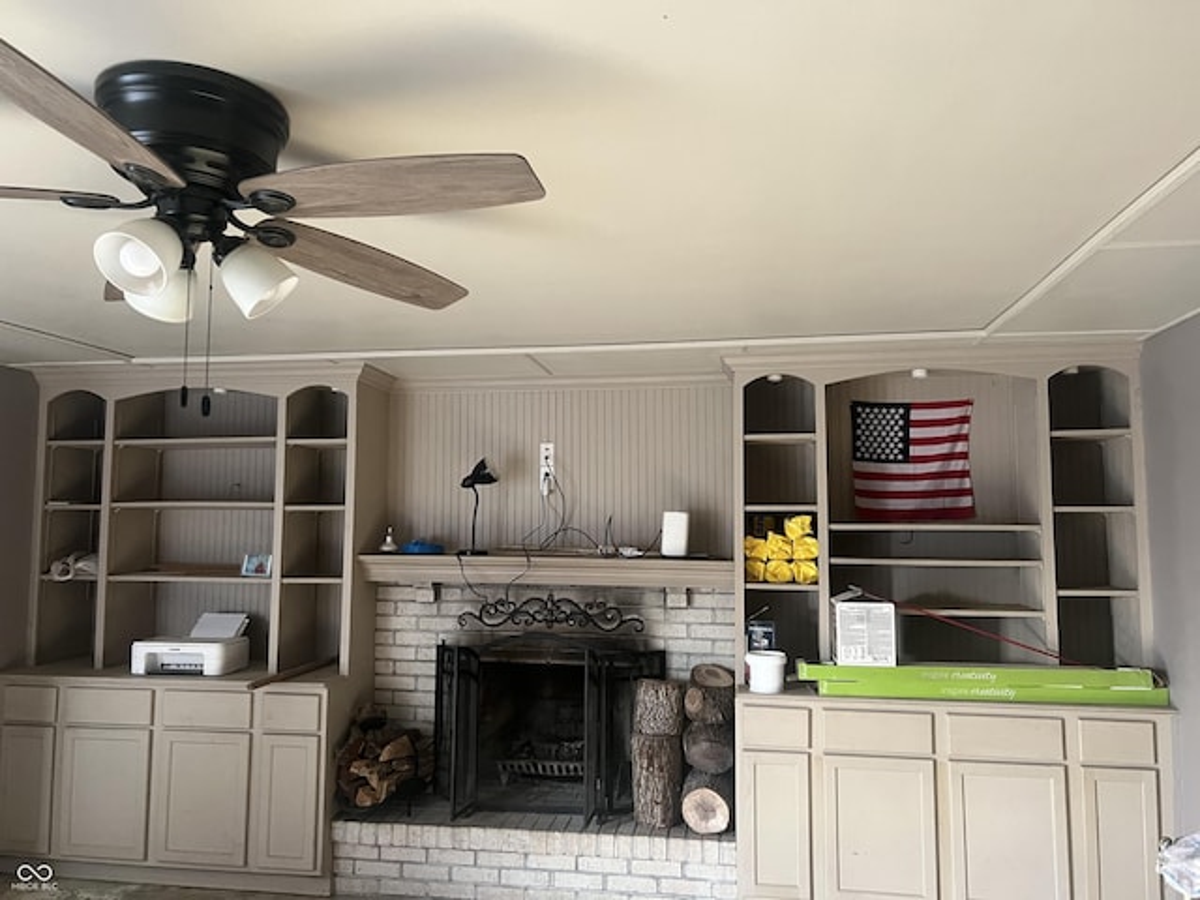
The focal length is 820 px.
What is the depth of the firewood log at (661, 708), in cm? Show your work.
Opposite edges: (658, 679), (658, 736)
Real span ≈ 27.6 cm
Span in pixels = 736 - 679 = 57 px
Depth = focal length * real span / span in pixels = 820 * 27.6 / 57 = 397.1 cm
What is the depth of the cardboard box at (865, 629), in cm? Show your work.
Opposite edges: (865, 600), (865, 666)
Real span ≈ 28.7 cm
Span in pixels = 666 - 600 = 66 px
Depth = focal length * real span / span in pixels = 820 * 28.7 / 66 = 356.6 cm
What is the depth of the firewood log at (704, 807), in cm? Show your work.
Opposite edges: (707, 773), (707, 836)
Real span ≈ 28.6 cm
Span in pixels = 836 - 773 = 63 px
Depth = focal length * real span / span in pixels = 820 * 28.6 / 63 = 372.3 cm
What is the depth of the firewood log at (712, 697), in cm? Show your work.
Opposite edges: (709, 663), (709, 724)
Real span ≈ 29.2 cm
Span in pixels = 724 - 663 = 61 px
Depth = focal length * real span / span in pixels = 820 * 29.2 / 61 = 392.5 cm
